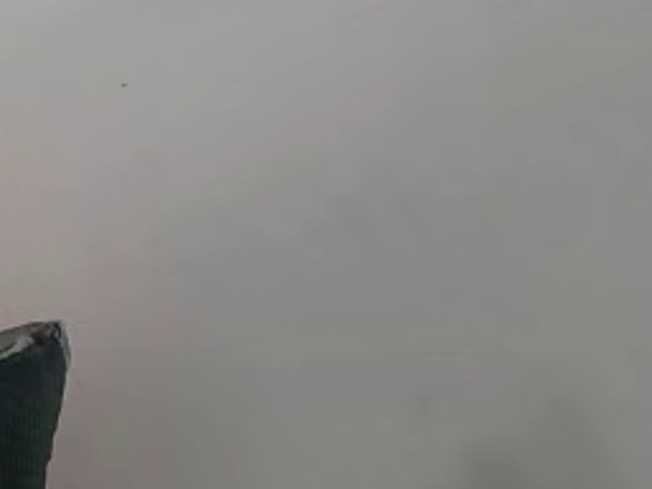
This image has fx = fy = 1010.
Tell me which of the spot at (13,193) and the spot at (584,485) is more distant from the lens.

spot at (13,193)

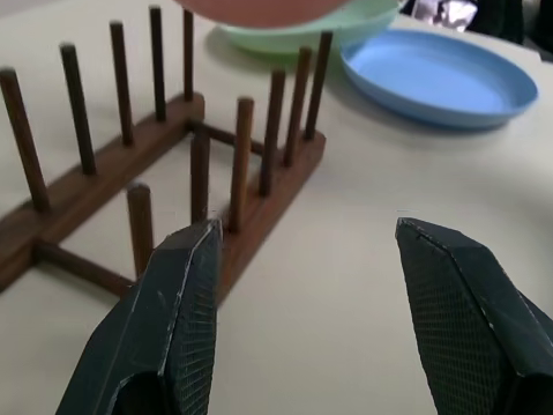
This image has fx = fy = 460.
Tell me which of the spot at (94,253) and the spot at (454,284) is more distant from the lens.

spot at (94,253)

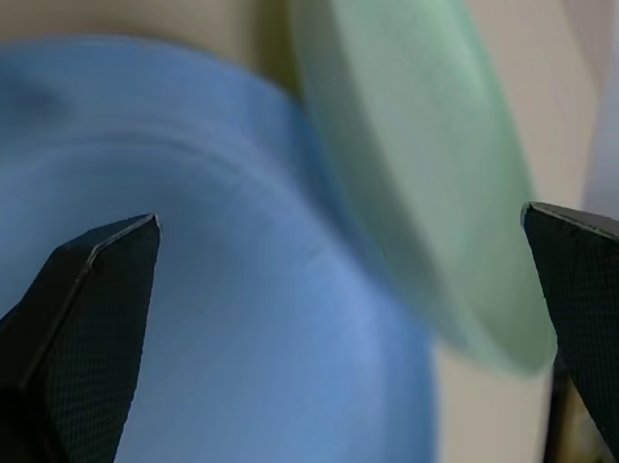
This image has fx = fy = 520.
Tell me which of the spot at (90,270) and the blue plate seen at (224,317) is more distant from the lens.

blue plate seen at (224,317)

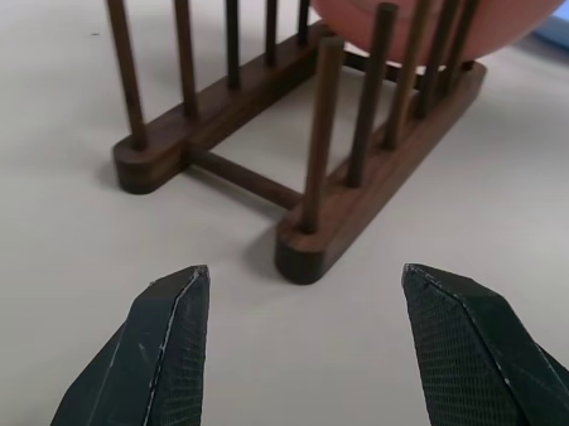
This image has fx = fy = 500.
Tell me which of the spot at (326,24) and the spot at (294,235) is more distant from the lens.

spot at (326,24)

